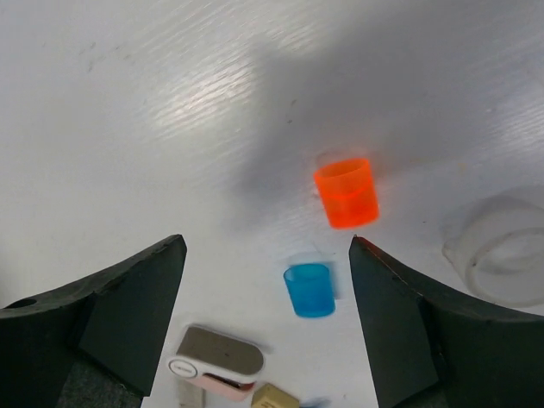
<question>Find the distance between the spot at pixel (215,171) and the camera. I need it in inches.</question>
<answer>7.2 inches or so.</answer>
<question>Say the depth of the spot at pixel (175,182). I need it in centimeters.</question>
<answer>About 19.0 centimeters from the camera.</answer>
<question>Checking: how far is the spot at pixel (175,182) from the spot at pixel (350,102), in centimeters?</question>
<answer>About 10.3 centimeters, straight-line.</answer>
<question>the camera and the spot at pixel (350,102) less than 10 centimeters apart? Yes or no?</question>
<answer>No.</answer>
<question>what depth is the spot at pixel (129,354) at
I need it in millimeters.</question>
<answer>Around 99 millimeters.</answer>
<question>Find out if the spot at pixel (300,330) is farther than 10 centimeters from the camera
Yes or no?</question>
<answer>Yes.</answer>
